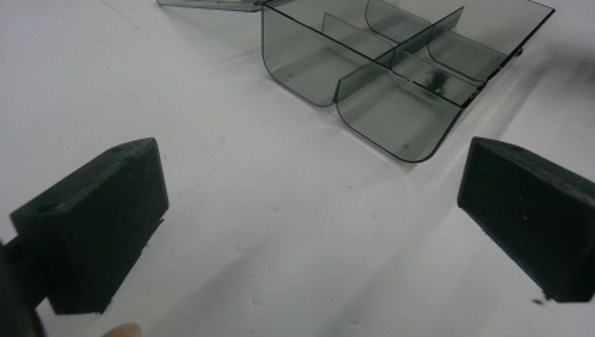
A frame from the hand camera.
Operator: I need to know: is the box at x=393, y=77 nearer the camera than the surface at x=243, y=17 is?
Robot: Yes
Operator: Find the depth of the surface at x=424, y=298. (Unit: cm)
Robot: 12.0 centimetres
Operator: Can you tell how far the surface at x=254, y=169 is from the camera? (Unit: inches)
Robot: 6.0 inches
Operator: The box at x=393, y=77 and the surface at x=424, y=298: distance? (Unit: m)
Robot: 0.096 metres
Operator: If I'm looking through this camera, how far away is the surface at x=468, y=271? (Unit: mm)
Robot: 130 millimetres
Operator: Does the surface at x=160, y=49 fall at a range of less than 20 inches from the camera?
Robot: Yes
